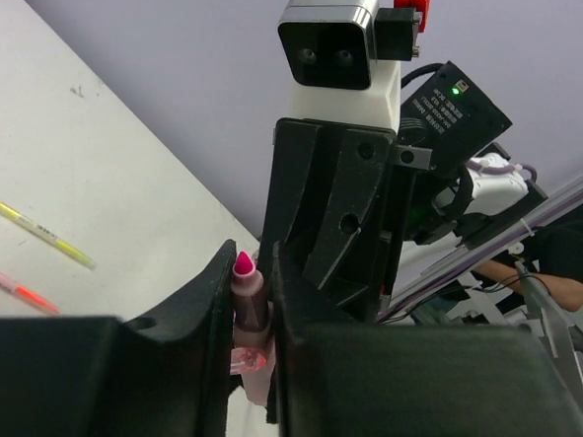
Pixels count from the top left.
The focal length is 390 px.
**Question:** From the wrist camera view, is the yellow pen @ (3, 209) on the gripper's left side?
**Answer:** yep

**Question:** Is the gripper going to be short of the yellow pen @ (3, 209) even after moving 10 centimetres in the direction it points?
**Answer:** yep

